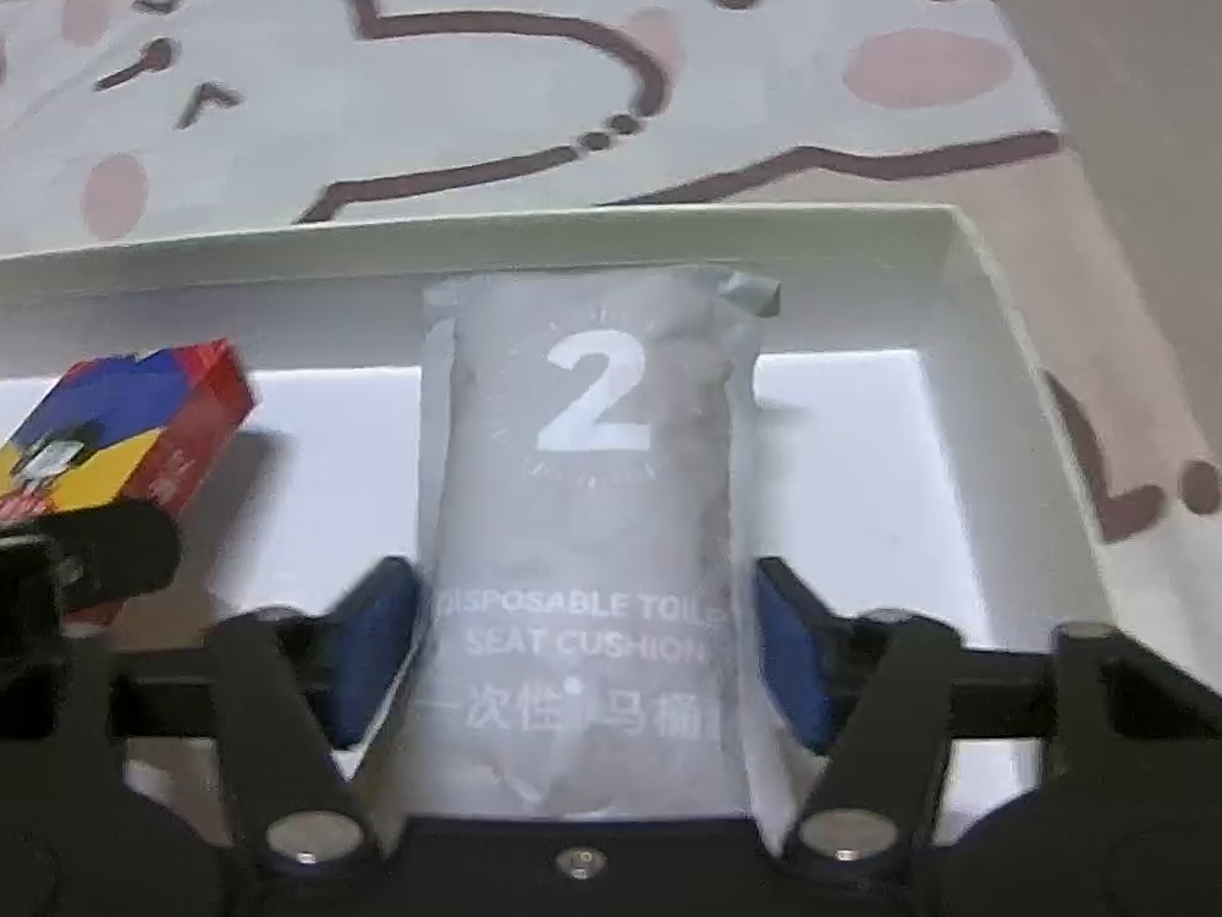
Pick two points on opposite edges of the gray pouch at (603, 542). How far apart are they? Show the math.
True span ≈ 4.8 cm
Endpoints: (432, 534), (740, 549)
Span in the image = √((740 - 432)² + (549 - 534)²) = 308 px
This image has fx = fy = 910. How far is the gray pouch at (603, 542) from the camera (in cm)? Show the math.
Depth = focal length · true span / span in the image = 910 · 4.8 / 308 = 14.2 cm
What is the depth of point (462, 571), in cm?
13.1
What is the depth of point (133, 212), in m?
0.306
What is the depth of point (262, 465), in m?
0.228
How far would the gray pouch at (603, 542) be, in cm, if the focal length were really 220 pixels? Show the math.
Depth = focal length · true span / span in the image = 220 · 4.8 / 308 = 3.4 cm
